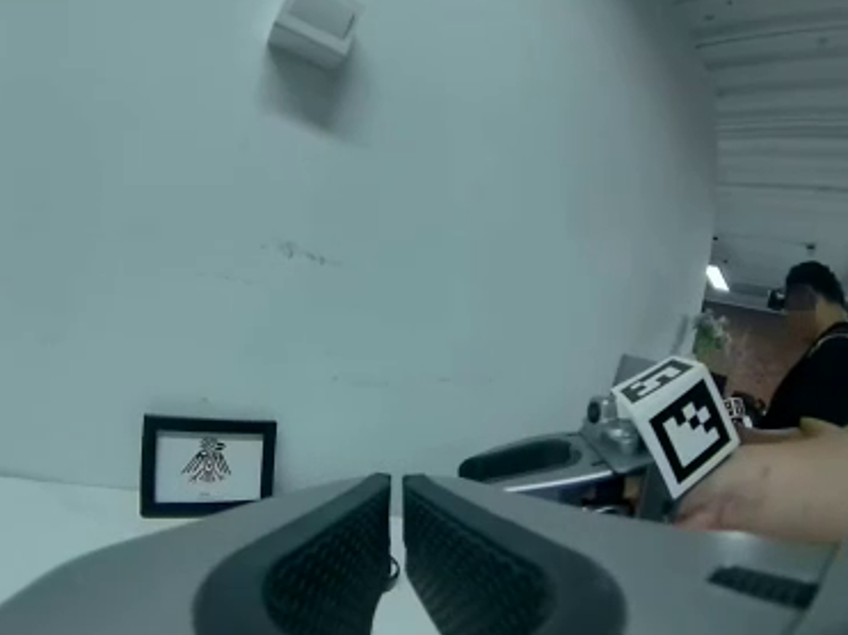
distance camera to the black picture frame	33cm
